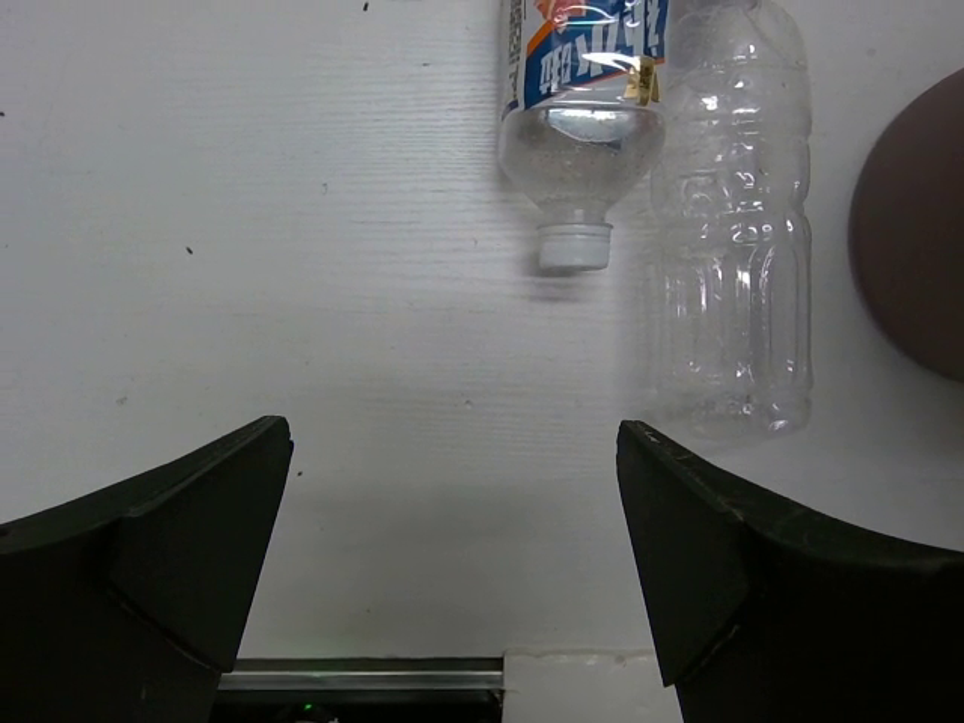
the labelled bottle at (580, 122) offset left or right - 0.045 m to the right
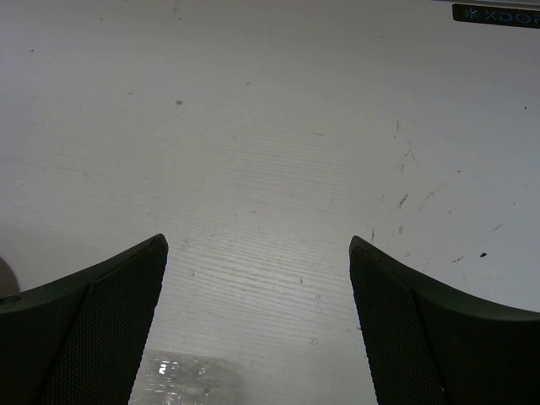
the black label at (494, 15) offset left or right - 0.267 m to the right
